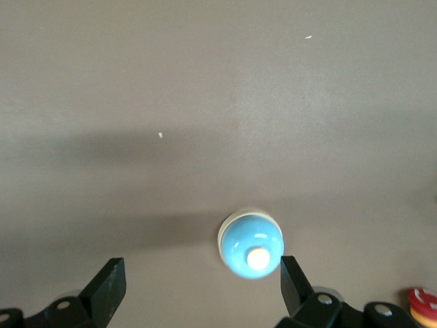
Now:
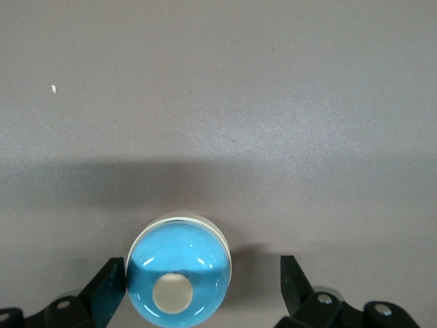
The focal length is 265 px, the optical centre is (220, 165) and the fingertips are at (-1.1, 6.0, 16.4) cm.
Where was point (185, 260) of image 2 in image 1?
[261, 239]
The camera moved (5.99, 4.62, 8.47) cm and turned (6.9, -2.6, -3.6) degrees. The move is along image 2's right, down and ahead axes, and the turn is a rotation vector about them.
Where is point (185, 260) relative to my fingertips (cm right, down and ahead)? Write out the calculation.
In image 1: (261, 239)
Lens distortion: small
With the camera's turn undone = (261, 239) rotated by (-6.9, 2.6, 3.6) degrees = (269, 279)
Parallax in x = 269 - 185 = 84 px
Pixels from centre = 269 - 220 = 49 px
Depth = (focal length * move right - pixels from centre * move ahead) / parallax = (265 * 5.99 - 49 * 8.47) / 84 = (1587.35 - 415.03) / 84 = 1172.32 / 84 = 14.0 cm
Right of the camera = (x - centre x) * depth / focal length = (185 - 220) * 14.0 / 265 = -1.8 cm
Down from the camera = (y - centre y) * depth / focal length = (260 - 165) * 14.0 / 265 = 5.0 cm
Offset = (right, down, depth) - fingertips = (-1.8, 5.0, 14.0) - (-1.1, 6.0, 16.4) = (-0.7, -1.0, -2.4) cm
Would the fingertips close on that exact spot? maybe
